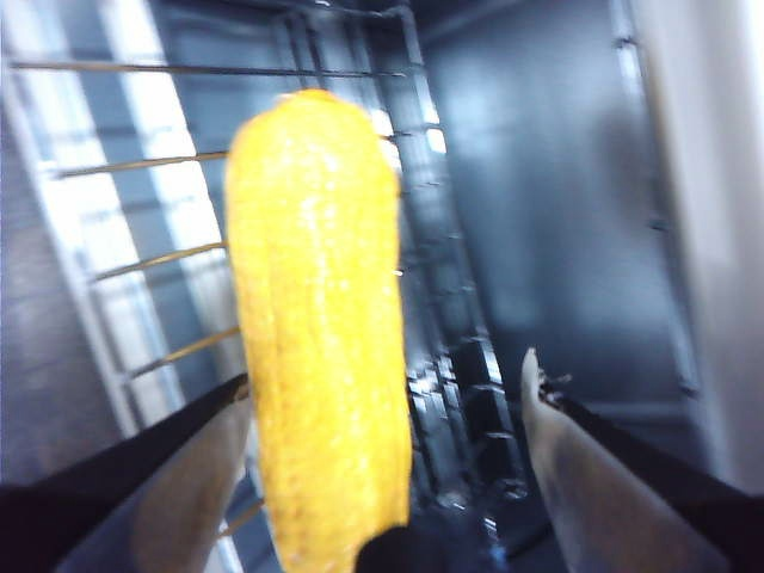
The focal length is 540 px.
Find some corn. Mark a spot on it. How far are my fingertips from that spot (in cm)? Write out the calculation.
Where the fingertips would meet: pixel (391, 388), depth ≈ 13.4 cm
Corn: pixel (316, 300), depth ≈ 12.6 cm
Forward = object depth − fingertip depth = 12.6 − 13.4 = -0.8 cm
Right of the fingertips ≈ -1.7 cm
Down from the fingertips ≈ -2.2 cm
Distance = √(forward² + right² + down²) = √((-0.8)² + (-1.7)² + (-2.2)²) = 2.9 cm
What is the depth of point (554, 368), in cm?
26.8
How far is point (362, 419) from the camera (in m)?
0.129
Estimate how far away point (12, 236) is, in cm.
17.1
